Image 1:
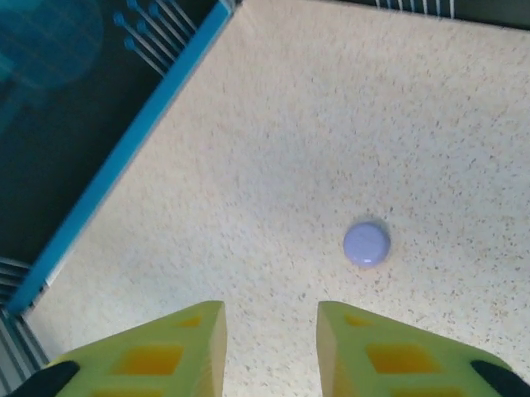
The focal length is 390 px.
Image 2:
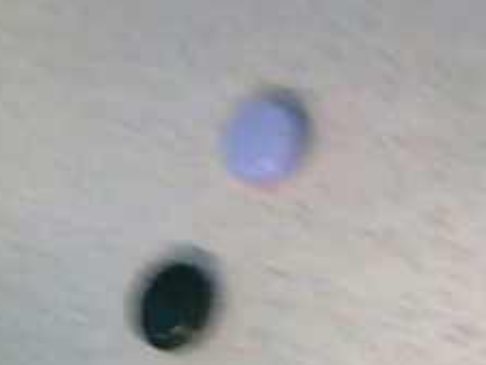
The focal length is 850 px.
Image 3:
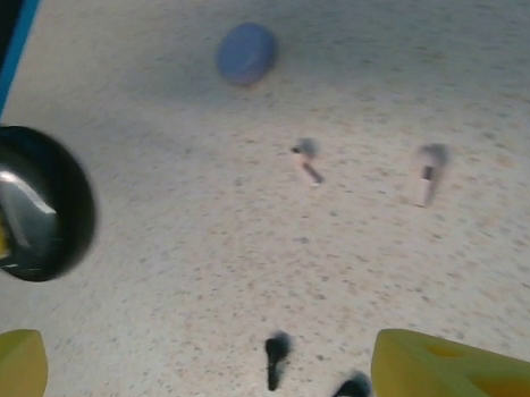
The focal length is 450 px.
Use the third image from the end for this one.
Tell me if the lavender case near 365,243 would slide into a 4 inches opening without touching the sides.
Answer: Yes
